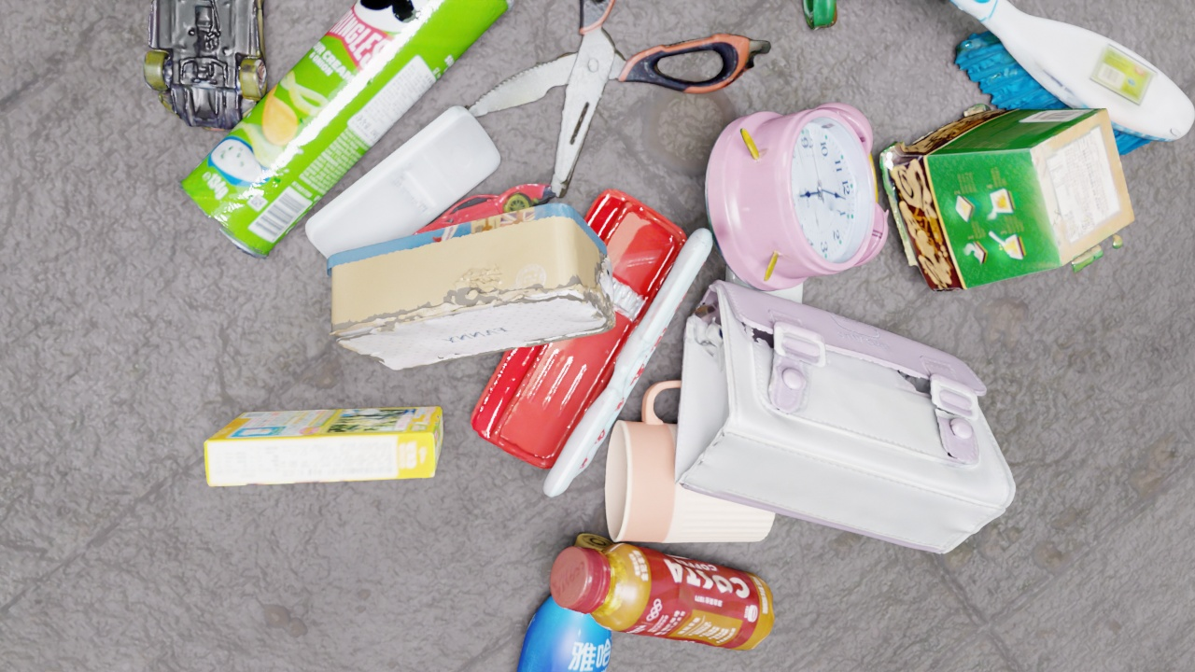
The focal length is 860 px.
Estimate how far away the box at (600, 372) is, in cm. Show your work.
Opposite edges: (704, 228), (547, 495)
Real size ≈ 20.9 cm
Size in pixels = √((704 - 547)² + (495 - 228)²) = 310 px
Depth = focal length · real size / size in pixels = 860 · 20.9 / 310 = 58.0 cm
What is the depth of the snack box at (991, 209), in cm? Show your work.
Opposite edges: (888, 198), (1130, 198)
Real size ≈ 16.3 cm
Size in pixels = 1130 - 888 = 242 px
Depth = focal length · real size / size in pixels = 860 · 16.3 / 242 = 57.9 cm
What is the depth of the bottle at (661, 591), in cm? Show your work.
Opposite edges: (551, 570), (773, 623)
Real size ≈ 15.9 cm
Size in pixels = √((773 - 551)² + (623 - 570)²) = 228 px
Depth = focal length · real size / size in pixels = 860 · 15.9 / 228 = 60.0 cm
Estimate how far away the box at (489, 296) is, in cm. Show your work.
Opposite edges: (331, 313), (609, 262)
Real size ≈ 17.8 cm
Size in pixels = √((609 - 331)² + (313 - 262)²) = 283 px
Depth = focal length · real size / size in pixels = 860 · 17.8 / 283 = 54.1 cm
